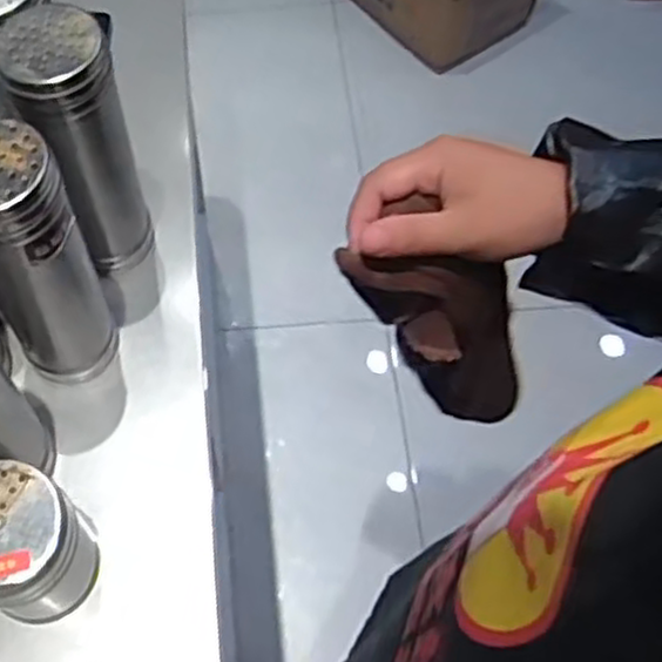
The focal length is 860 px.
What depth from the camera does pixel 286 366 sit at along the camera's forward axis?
152.7 centimetres

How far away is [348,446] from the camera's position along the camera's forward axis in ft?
4.880

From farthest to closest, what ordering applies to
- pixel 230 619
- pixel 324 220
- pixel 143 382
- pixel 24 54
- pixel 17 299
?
1. pixel 324 220
2. pixel 230 619
3. pixel 143 382
4. pixel 17 299
5. pixel 24 54

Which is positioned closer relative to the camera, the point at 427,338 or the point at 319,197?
the point at 427,338

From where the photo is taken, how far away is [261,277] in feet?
5.187

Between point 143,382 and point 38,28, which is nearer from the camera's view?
point 38,28

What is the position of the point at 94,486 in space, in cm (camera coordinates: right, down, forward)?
(-15.1, 9.9, 54.1)

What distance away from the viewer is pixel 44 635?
0.500m

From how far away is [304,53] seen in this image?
6.052 feet

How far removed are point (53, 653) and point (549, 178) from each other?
380 mm

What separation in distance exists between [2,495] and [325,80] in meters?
1.539

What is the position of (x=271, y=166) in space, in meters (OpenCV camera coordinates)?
(-0.121, -0.334, 1.721)

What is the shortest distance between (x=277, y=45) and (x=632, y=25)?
743 mm

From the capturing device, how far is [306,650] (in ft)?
4.181

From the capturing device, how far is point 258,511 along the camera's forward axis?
1.385m

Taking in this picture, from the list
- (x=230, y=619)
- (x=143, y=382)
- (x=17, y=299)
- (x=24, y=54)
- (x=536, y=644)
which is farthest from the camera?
(x=230, y=619)

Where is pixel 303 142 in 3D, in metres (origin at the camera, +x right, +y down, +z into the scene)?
(-0.059, -0.393, 1.779)

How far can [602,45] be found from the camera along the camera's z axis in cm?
188.2

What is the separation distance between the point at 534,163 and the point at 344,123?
1.426m

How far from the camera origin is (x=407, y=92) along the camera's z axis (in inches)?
71.56

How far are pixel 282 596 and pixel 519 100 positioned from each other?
116.1 centimetres

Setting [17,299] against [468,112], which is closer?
[17,299]

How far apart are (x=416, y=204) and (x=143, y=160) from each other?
98.0 centimetres
